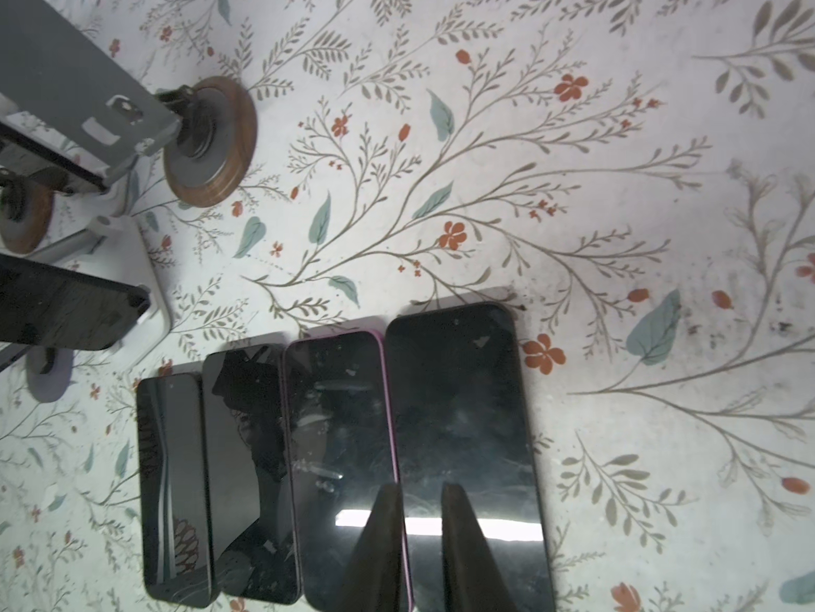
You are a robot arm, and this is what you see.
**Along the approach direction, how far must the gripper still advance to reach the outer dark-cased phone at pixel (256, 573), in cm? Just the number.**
6.4

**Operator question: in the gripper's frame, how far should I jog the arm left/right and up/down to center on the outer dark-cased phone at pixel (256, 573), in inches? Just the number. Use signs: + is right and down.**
(-4.0, 5.9)

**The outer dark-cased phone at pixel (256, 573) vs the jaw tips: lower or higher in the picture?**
lower

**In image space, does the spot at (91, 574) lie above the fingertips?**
no

